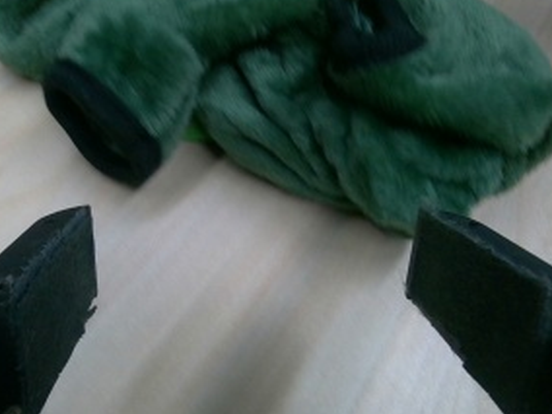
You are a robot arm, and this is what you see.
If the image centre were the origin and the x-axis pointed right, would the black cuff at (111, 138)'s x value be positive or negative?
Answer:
negative
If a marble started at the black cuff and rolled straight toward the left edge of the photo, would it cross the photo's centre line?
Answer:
no
